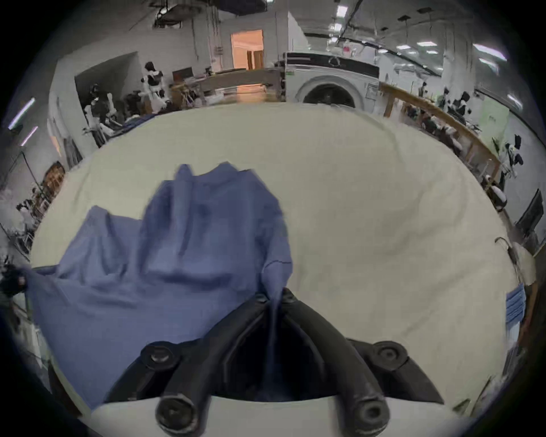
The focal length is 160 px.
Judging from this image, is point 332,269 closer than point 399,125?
Yes

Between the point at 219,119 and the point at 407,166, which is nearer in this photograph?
the point at 407,166

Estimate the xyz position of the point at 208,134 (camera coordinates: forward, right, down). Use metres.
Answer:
(0.346, -0.160, -0.209)

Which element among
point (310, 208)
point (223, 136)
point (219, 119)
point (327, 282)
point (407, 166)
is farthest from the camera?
point (219, 119)

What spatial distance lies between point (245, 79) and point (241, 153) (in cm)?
111.4

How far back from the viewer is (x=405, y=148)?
0.30 meters

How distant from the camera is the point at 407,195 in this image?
19.3cm

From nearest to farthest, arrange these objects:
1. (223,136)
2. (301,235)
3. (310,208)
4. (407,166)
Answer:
1. (301,235)
2. (310,208)
3. (407,166)
4. (223,136)

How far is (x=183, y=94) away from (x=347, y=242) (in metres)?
4.73

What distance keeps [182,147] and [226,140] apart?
0.360 feet

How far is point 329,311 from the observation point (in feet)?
0.37

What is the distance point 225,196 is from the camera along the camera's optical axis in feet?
0.69

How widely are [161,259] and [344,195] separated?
253 mm

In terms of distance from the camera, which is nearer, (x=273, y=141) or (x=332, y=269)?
(x=332, y=269)

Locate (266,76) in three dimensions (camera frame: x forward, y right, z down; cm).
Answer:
(86.0, -4.8, -101.7)

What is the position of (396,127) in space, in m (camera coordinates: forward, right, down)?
(0.404, 0.439, -0.324)

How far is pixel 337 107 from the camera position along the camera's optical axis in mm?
512

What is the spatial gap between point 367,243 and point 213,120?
0.53 metres

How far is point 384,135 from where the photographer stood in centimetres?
33.7

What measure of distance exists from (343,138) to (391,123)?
37.3 cm

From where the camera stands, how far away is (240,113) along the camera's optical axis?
45.7 centimetres

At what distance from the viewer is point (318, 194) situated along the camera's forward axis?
7.69 inches

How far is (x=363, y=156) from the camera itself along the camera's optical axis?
25.6cm
